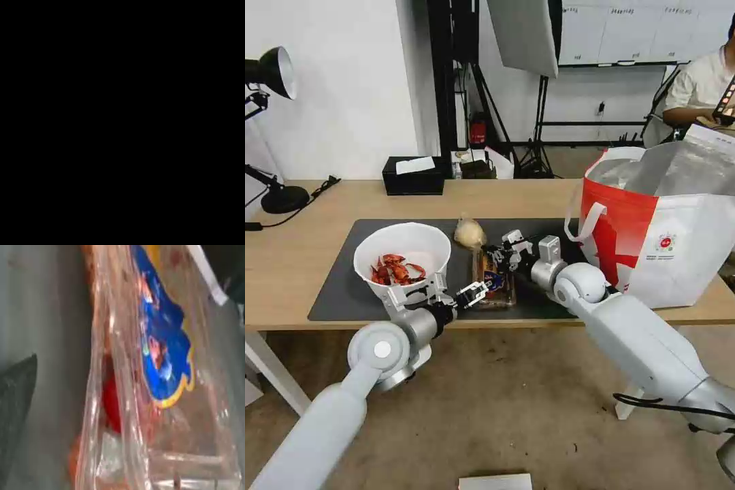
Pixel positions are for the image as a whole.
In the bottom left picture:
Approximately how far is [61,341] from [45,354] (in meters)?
0.012

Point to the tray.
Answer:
(161, 448)

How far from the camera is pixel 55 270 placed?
16.5 cm

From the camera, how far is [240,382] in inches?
12.63

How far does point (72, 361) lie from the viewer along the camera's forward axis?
0.153 meters

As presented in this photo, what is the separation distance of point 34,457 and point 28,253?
74 mm

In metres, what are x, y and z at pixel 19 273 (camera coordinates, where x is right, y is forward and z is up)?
(-0.046, 0.147, 0.032)

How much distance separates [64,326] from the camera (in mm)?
158

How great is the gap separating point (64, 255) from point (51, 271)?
14mm

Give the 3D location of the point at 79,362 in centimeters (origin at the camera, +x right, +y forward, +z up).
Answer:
(-2.0, 15.6, 0.2)

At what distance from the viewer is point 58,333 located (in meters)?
0.153

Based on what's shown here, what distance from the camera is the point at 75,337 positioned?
0.160 m

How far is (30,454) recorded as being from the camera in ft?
0.403

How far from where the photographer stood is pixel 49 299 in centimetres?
15.6
